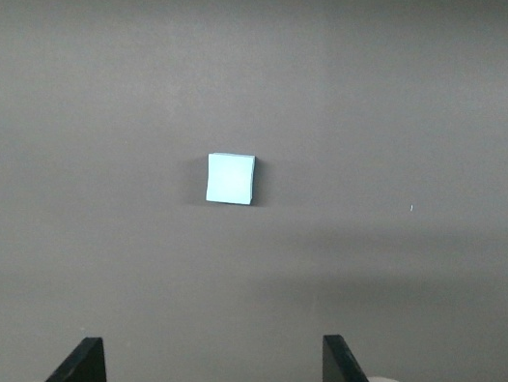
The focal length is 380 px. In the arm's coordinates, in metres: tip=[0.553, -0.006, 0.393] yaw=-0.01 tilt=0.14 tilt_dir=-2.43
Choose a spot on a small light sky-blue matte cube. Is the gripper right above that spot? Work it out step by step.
Small light sky-blue matte cube: at (230, 170)
Spot straight below the gripper: (259, 213)
Error right in the image: about -0.036 m
Error up in the image: about 0.065 m
Image right, in the arm's axes = (cos(yaw), sin(yaw)) = (cos(-0.01), sin(-0.01)) = (1.000, -0.010)
Image up, in the arm's axes = (-sin(yaw), cos(yaw)) = (0.010, 1.000)
Move = error right * image right + error up * image up = -0.036 * (1.000, -0.010) + 0.065 * (0.010, 1.000) = (-0.035, 0.065) m
Target = tip + move = (0.553, -0.006) + (-0.035, 0.065) = (0.518, 0.059) m
Length of the move = sqrt((-0.035)^2 + 0.065^2) = 0.074 m
Lined up (within 0.02 m)? 0.074 >= 0.02, so no
